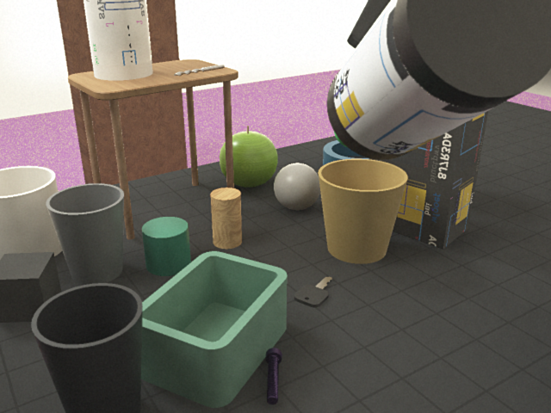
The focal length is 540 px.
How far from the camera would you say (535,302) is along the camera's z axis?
1.622 feet

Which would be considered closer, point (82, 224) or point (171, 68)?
point (82, 224)

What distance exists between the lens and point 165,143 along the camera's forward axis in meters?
2.781

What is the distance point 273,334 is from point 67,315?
158mm

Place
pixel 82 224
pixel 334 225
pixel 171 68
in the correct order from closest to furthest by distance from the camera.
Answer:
1. pixel 82 224
2. pixel 334 225
3. pixel 171 68

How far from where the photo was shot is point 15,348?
0.431 meters

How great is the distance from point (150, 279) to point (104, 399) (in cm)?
20.0

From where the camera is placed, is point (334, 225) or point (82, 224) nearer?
point (82, 224)

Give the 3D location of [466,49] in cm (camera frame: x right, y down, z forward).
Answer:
(7.8, -6.5, 22.7)

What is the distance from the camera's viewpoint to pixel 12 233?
526 millimetres

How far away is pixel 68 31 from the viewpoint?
233.1 cm

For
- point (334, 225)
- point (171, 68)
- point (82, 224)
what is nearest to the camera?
point (82, 224)

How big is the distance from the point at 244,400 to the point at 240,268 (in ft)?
0.370

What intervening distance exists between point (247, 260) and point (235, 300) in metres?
0.042

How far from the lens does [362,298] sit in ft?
1.635

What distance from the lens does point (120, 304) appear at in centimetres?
36.3

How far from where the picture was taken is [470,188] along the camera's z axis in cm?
58.9

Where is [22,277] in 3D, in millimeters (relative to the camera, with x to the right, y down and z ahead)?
(-211, 59, 446)

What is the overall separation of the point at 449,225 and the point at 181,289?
11.68 inches

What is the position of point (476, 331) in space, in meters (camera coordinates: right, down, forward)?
(0.166, 0.104, 0.456)

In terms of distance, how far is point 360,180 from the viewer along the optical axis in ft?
1.923

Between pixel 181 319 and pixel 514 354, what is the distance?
0.264 meters
